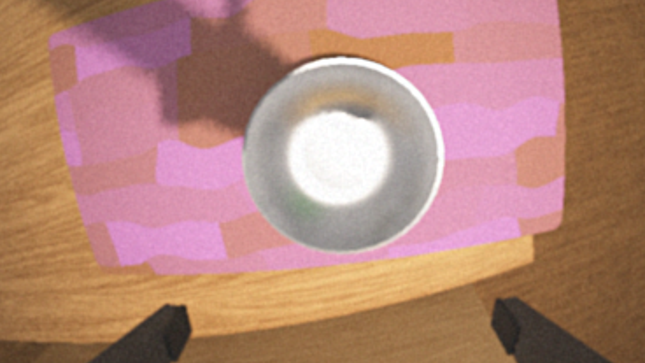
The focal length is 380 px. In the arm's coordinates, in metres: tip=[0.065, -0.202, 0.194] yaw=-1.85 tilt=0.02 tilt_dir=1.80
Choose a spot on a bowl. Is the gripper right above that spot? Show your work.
Bowl: pixel (342, 156)
Spot straight below the gripper: (342, 141)
Error right in the image ≈ 0.000 m
Error up in the image ≈ -0.016 m
Image right, in the arm's axes = (cos(yaw), sin(yaw)) = (cos(-1.85), sin(-1.85)) = (-0.276, -0.961)
Image up, in the arm's axes = (-sin(yaw), cos(yaw)) = (0.961, -0.276)
Move = error right · image right + error up · image up = 0.000 · (-0.276, -0.961) + (-0.016) · (0.961, -0.276) = (-0.015, 0.004) m
New position = tip + move = (0.065, -0.202) + (-0.015, 0.004) = (0.050, -0.198) m
Distance to move = √((-0.015)² + 0.004²) = 0.016 m
Lined up (within 0.02 m)? 0.016 < 0.02, so yes
